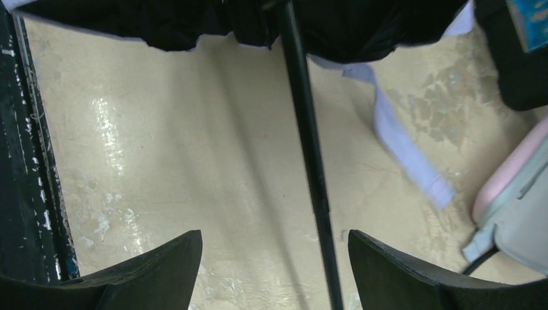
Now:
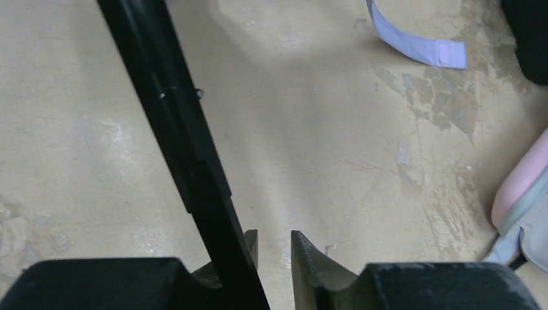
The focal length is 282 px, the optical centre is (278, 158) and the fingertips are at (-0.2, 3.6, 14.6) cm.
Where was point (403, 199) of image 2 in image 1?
[404, 196]
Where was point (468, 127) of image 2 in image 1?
[458, 141]
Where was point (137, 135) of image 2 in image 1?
[194, 130]
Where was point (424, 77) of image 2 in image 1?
[425, 98]
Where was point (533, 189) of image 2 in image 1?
[504, 191]
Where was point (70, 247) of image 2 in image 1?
[135, 220]
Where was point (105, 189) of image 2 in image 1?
[166, 173]
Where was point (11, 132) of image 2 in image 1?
[91, 122]
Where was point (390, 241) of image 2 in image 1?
[393, 229]
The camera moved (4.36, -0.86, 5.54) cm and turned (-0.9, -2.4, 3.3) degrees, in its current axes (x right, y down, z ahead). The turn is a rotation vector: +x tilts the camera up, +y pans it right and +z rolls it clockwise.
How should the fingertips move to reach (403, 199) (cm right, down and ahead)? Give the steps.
In image 1: (404, 196)
Lens distortion: small
With the camera's turn undone = (404, 196) rotated by (0.9, 2.4, -3.3) degrees = (420, 184)
Shift in x = 420 - 403 = 17 px
Pixels from centre = 420 - 278 = 142 px
Depth = (focal length * move right - pixels from centre * move ahead) / shift = (282 * 4.36 - 142 * 5.54) / 17 = (1229.52 - 786.68) / 17 = 442.84 / 17 = 26.0 cm
Right of the camera = (x - centre x) * depth / focal length = (403 - 278) * 26.0 / 282 = 11.5 cm
Down from the camera = (y - centre y) * depth / focal length = (199 - 158) * 26.0 / 282 = 3.8 cm
Offset = (right, down, depth) - fingertips = (11.5, 3.8, 26.0) - (-0.2, 3.6, 14.6) = (11.7, 0.2, 11.4) cm
Between the fingers? no
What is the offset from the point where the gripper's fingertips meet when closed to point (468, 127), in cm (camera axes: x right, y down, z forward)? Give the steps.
In image 1: (458, 141)
Lens distortion: small
With the camera's turn undone = (458, 141) rotated by (0.9, 2.4, -3.3) degrees = (474, 125)
Shift in x = 474 - 468 = 6 px, too small to triangulate
Estimated depth ~ 28.0 cm
Right of the camera ~ 19.1 cm
Down from the camera ~ -3.1 cm
Offset = (right, down, depth) - fingertips = (19.1, -3.1, 28.0) - (-0.2, 3.6, 14.6) = (19.3, -6.7, 13.4) cm
Between the fingers? no
